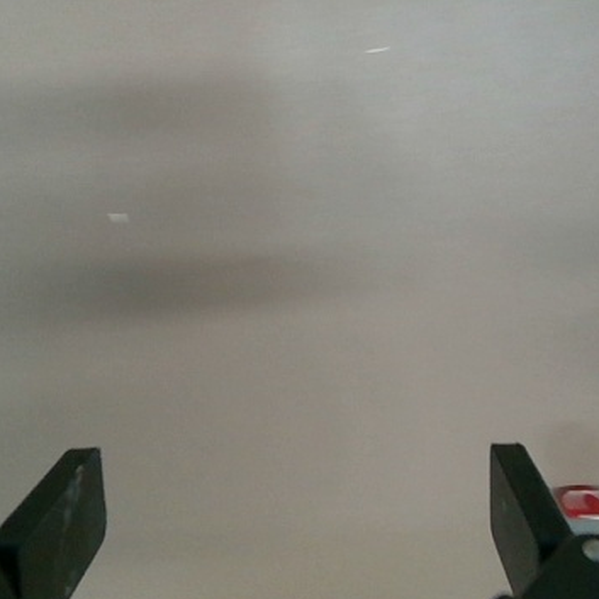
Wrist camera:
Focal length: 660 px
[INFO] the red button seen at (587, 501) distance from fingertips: 30 centimeters
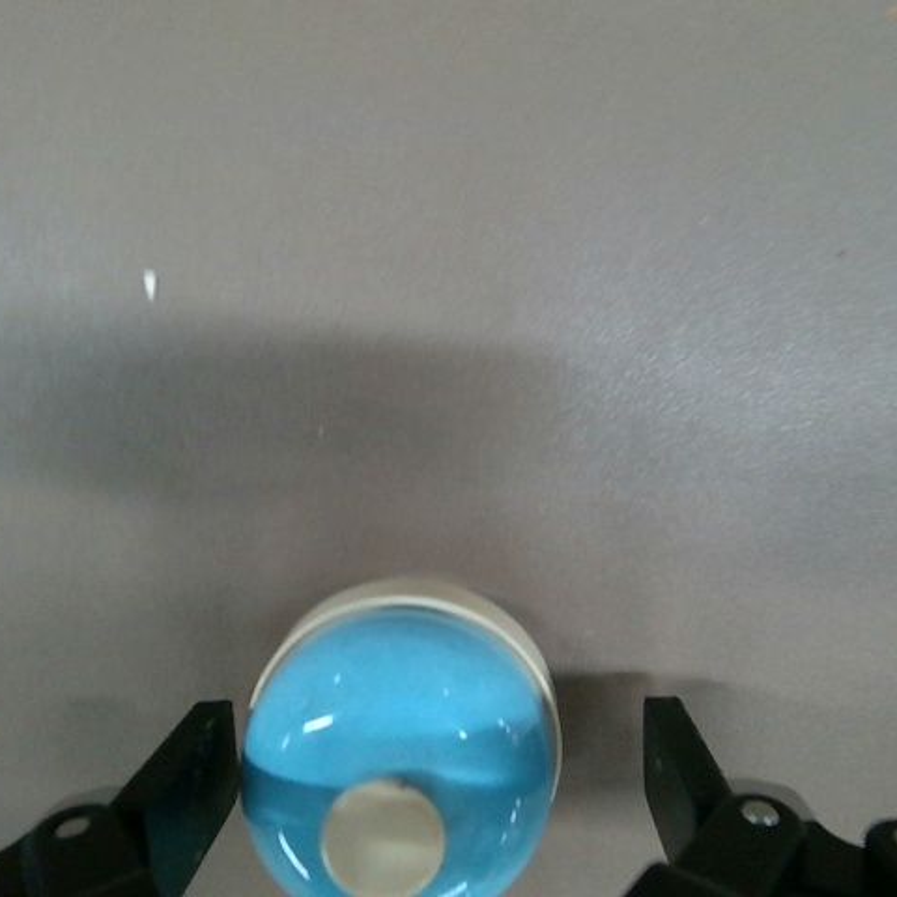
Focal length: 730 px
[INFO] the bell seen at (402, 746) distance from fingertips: 5 centimeters
